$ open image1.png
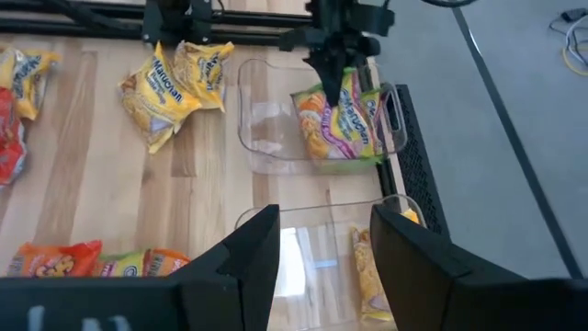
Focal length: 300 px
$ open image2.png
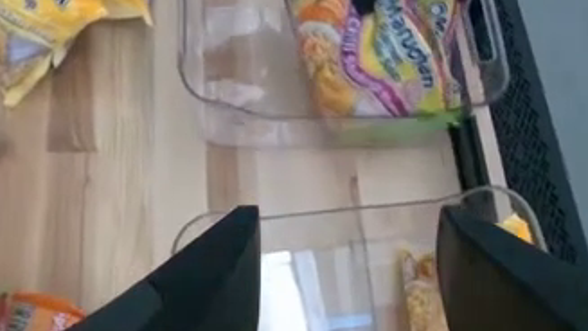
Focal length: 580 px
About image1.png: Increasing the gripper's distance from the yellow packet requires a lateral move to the right.
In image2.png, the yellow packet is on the left.
